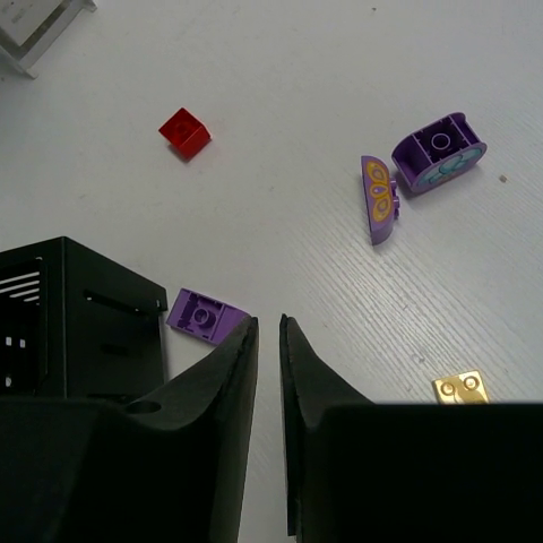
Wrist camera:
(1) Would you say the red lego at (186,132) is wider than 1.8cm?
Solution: Yes
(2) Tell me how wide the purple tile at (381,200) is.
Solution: 2.3cm
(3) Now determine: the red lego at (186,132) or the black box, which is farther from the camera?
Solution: The red lego
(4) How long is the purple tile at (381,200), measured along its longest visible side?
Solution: 6.0cm
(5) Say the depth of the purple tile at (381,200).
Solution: 33.0cm
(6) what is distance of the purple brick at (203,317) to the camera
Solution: 35.9cm
